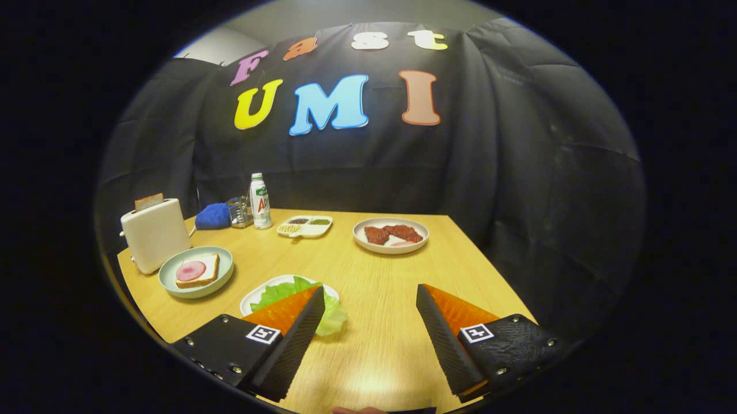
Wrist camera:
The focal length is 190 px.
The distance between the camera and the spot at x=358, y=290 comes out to 29 cm.
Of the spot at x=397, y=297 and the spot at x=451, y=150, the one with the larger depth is the spot at x=451, y=150.
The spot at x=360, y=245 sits 44 cm from the camera.
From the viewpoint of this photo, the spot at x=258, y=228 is 55 cm away.
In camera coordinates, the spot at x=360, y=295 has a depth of 28 cm.
